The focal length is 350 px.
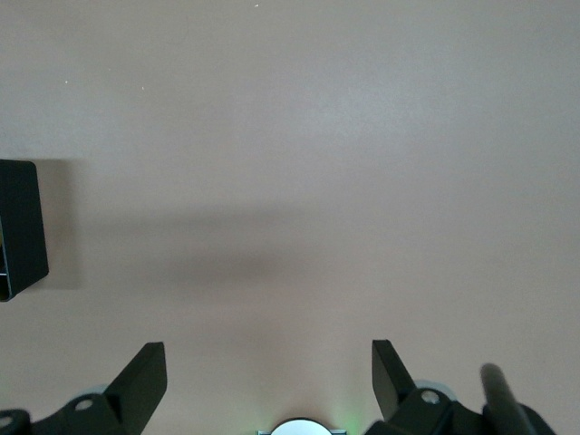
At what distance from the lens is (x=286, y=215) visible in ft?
2.124

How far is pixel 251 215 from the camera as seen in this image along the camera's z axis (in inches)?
25.61

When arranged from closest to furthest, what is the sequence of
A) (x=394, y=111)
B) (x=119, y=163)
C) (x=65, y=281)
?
(x=394, y=111), (x=119, y=163), (x=65, y=281)

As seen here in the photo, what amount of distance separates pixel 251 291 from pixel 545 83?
2.070 feet

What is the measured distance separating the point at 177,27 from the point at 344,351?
2.196 feet

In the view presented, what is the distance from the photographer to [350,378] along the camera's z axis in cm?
70.3

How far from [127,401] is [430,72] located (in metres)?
0.635

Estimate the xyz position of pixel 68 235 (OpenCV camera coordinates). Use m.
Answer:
(-0.435, 0.032, 0.676)

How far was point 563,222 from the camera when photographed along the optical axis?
0.625 meters

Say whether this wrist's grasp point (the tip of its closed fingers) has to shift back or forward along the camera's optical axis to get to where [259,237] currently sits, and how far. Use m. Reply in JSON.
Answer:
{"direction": "forward", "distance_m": 0.494}

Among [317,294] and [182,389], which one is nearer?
[317,294]

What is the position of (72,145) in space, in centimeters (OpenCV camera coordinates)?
(-40.6, -13.6, 64.3)

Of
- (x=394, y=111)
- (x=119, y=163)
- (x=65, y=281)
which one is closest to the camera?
(x=394, y=111)

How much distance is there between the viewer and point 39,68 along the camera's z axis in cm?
62.0

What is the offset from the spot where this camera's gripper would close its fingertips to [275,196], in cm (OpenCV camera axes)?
(-2.1, -10.1, 47.8)

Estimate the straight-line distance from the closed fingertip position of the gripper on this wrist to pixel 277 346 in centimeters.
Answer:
56.8

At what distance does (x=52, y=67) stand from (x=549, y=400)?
1131mm

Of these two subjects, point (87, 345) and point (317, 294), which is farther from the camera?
point (87, 345)

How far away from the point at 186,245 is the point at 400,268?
1.333ft

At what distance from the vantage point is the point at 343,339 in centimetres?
68.7

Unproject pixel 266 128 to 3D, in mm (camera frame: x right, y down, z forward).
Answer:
(-45, -160, 620)

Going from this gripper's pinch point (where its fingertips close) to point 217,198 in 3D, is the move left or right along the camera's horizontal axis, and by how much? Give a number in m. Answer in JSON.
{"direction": "left", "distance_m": 0.126}

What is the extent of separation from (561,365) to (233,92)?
2.646 ft

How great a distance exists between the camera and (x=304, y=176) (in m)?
0.633

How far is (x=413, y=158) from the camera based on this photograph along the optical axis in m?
0.618

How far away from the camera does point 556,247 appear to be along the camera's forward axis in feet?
2.078

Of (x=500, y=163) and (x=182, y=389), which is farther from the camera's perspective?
(x=182, y=389)
